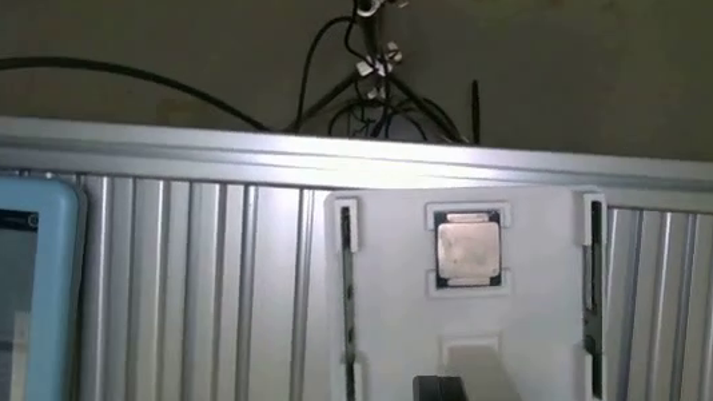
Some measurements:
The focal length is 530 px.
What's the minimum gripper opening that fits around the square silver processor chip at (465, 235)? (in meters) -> 0.043 meters.
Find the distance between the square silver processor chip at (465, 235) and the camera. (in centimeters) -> 35.7 centimeters.
